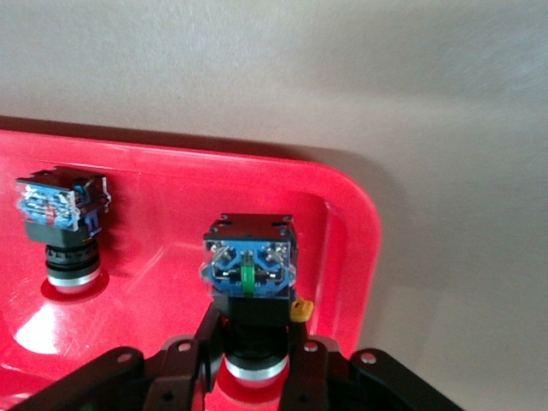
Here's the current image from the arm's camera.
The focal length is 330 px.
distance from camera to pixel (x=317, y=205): 18.2 cm
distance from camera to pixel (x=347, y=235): 15.6 cm
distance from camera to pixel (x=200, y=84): 16.5 cm
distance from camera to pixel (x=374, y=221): 14.9 cm
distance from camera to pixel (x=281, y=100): 16.2 cm
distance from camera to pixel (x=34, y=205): 17.9 cm
